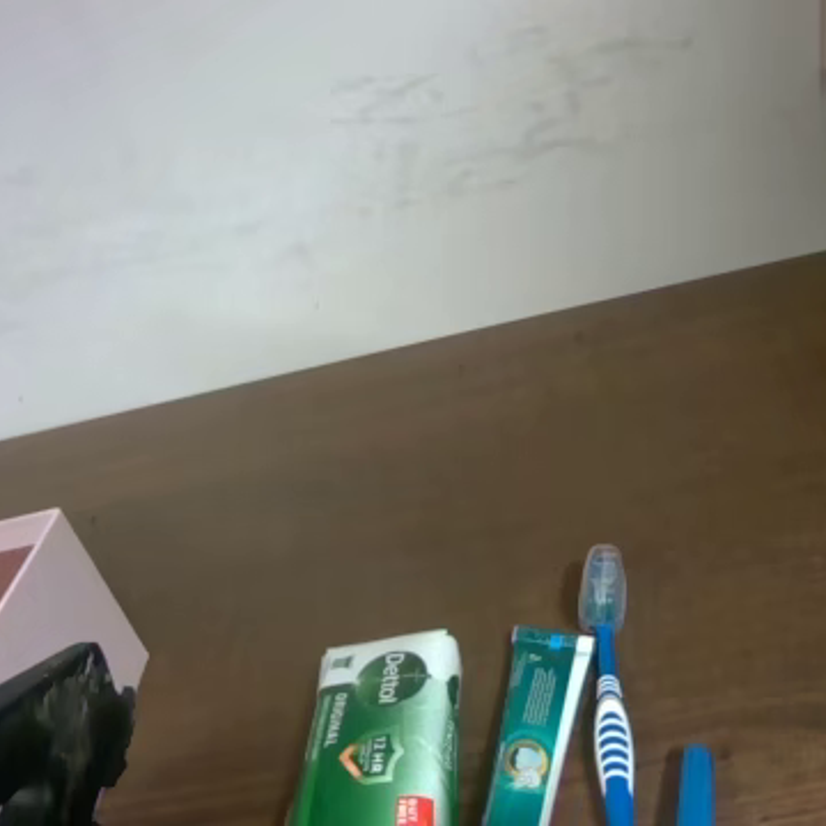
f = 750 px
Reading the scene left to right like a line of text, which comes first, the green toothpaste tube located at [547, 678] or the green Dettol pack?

the green Dettol pack

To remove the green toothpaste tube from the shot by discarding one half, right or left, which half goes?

right

